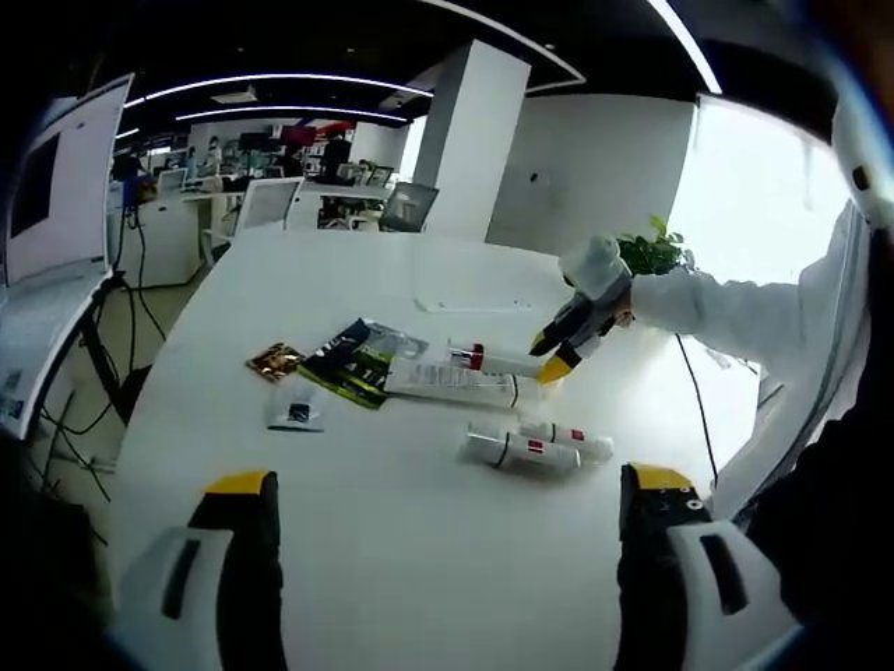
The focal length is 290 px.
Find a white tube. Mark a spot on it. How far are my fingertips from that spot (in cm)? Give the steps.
Where the fingertips would meet: pixel (445, 448), depth ≈ 12.4 cm
White tube: pixel (429, 380), depth ≈ 33.8 cm
Ahead = object depth - fingertip depth = 33.8 - 12.4 = 21.4 cm
Right of the fingertips ≈ -2.3 cm
Down from the fingertips ≈ 0.3 cm
Straight-line distance = √(ahead² + right² + down²) = √(21.4² + (-2.3)² + 0.3²) = 21.5 cm
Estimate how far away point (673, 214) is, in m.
1.857
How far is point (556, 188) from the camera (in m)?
2.877
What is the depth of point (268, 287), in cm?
47.5
